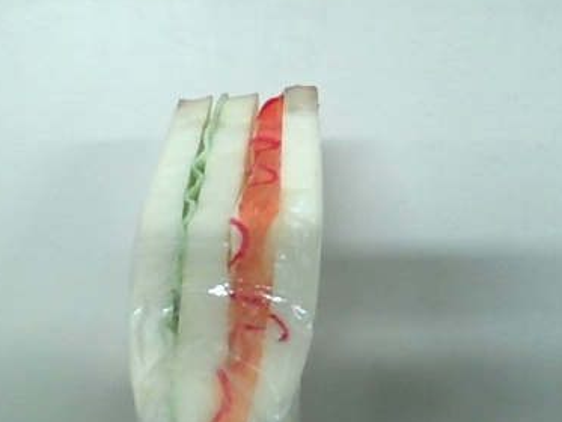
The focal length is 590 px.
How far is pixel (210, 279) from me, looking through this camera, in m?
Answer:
Approx. 0.141 m
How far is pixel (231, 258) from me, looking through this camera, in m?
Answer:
Approx. 0.143 m
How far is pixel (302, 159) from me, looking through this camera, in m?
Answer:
Approx. 0.163 m
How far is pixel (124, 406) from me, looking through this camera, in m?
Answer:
Approx. 0.283 m
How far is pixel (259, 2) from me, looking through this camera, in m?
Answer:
Approx. 0.262 m
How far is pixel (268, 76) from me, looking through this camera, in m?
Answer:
Approx. 0.266 m
